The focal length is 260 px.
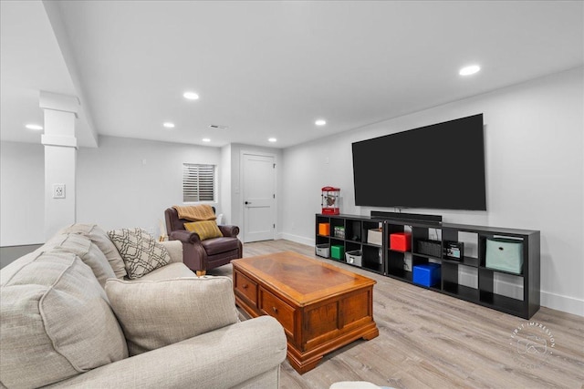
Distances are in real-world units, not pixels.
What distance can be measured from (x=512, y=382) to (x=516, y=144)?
2.32 m

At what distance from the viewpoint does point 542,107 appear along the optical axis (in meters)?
2.61

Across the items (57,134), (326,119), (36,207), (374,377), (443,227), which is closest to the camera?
(374,377)

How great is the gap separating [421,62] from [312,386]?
2678 millimetres

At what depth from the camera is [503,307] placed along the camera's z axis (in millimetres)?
2508

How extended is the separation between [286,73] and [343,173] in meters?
2.64

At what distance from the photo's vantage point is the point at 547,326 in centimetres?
223

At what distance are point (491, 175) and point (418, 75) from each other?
4.80ft

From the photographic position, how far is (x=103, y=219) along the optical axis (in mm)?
4992

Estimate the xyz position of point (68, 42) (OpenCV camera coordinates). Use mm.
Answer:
(-1683, -1150, 1959)

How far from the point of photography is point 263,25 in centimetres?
183

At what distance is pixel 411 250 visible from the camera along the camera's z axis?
329 centimetres

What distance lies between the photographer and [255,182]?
6102 millimetres

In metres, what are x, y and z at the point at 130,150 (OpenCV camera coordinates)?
(-3.26, -0.88, 5.22)

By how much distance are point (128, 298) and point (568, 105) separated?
375cm

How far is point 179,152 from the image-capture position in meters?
5.75

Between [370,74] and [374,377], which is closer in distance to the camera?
[374,377]

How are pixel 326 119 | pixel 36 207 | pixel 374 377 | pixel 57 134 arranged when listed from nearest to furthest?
pixel 374 377, pixel 57 134, pixel 326 119, pixel 36 207

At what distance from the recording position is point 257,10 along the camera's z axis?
1.69 meters

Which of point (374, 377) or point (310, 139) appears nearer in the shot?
point (374, 377)

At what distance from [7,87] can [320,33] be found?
279cm

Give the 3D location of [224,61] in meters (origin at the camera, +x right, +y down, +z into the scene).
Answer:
(-0.61, -1.19, 2.32)

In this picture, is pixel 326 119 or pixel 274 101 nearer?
pixel 274 101
